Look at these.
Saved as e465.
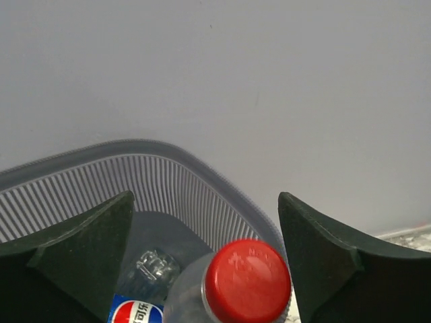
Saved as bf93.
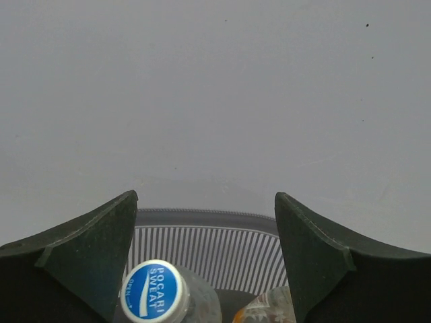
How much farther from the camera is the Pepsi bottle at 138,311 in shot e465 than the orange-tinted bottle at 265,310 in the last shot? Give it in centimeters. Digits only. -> 5.3
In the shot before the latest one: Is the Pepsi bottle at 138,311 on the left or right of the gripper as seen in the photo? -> left
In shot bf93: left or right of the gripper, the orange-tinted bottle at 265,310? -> right
